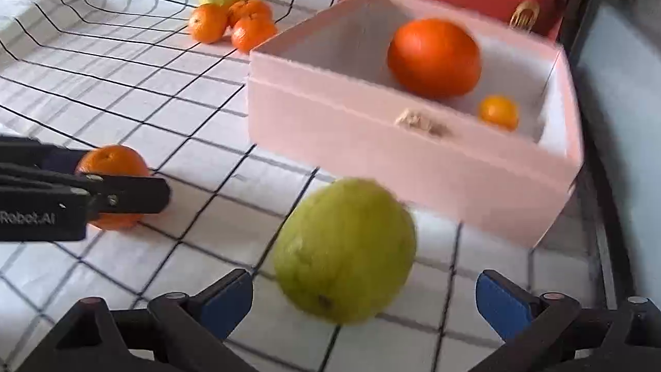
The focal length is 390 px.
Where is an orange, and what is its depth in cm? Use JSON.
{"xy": [434, 57], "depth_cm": 28.3}
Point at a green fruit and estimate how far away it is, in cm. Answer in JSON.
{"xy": [345, 248], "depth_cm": 13.7}
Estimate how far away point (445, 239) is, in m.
0.215
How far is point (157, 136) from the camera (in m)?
0.245
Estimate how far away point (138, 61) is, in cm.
32.2
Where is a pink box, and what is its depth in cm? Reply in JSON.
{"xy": [328, 104], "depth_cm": 20.7}
